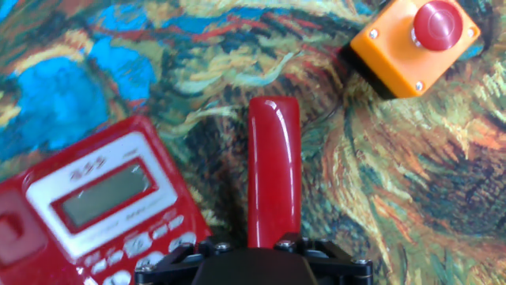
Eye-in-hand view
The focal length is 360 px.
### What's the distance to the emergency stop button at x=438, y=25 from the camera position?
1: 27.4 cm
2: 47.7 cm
1: 27.4 cm

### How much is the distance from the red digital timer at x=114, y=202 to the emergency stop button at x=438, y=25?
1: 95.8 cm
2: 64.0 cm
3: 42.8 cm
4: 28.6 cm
4: 28.6 cm

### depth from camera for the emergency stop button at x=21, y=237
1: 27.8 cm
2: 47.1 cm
1: 27.8 cm

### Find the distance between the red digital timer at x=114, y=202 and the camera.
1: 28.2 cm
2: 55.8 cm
1: 28.2 cm

